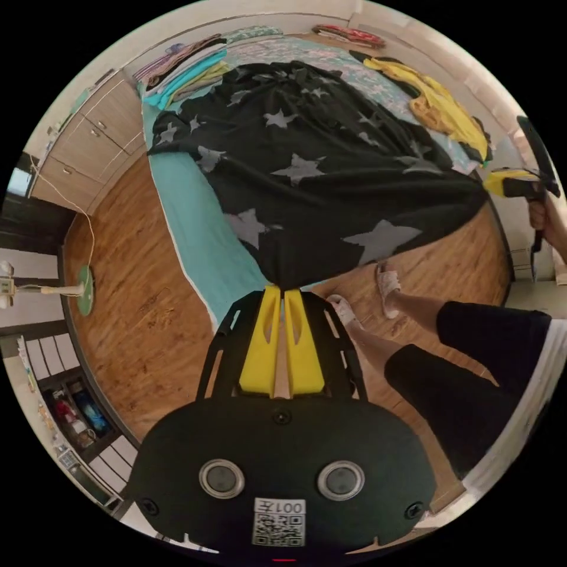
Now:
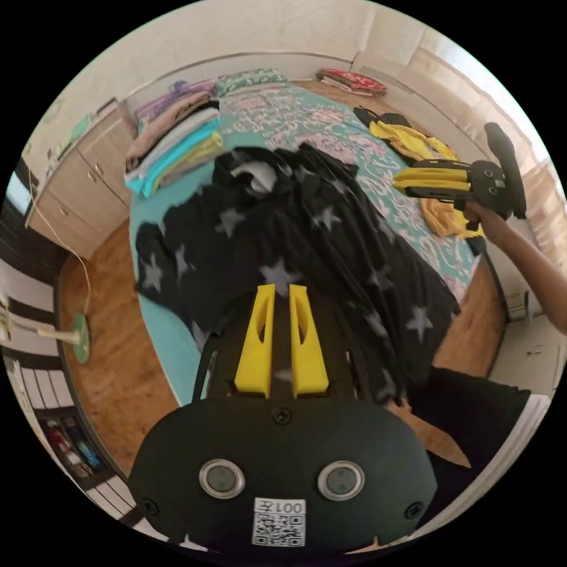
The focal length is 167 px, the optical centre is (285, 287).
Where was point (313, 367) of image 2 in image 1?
moved
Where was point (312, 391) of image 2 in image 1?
on the gripper
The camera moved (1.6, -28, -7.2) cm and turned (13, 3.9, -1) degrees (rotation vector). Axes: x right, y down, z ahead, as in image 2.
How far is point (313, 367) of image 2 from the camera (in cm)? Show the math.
In image 1: it moved, so can't triangulate
Estimated depth ≈ 6.8 cm
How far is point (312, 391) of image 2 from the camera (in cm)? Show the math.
In image 1: it moves with the camera, so can't triangulate
Estimated depth ≈ 6.0 cm
